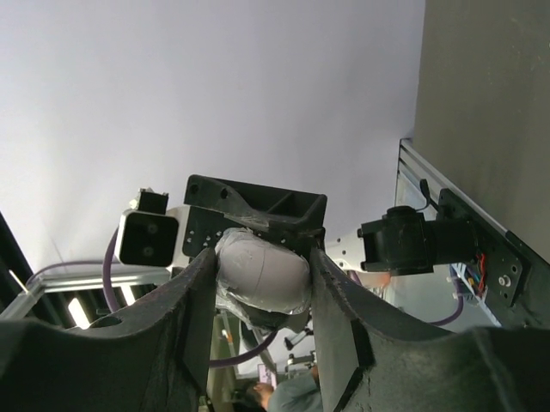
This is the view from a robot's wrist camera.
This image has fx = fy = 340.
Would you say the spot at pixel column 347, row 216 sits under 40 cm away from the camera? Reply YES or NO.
NO
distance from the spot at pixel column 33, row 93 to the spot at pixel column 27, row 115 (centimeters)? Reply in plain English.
Roughly 5 cm in a straight line.
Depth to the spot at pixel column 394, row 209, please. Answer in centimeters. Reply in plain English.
Roughly 44 cm from the viewpoint.
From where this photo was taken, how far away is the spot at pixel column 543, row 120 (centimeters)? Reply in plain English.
The spot at pixel column 543, row 120 sits about 33 cm away.
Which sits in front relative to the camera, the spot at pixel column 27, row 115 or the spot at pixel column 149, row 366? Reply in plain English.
Going with the spot at pixel column 149, row 366.
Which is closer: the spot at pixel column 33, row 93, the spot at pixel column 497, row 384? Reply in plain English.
It looks like the spot at pixel column 497, row 384 is nearer.
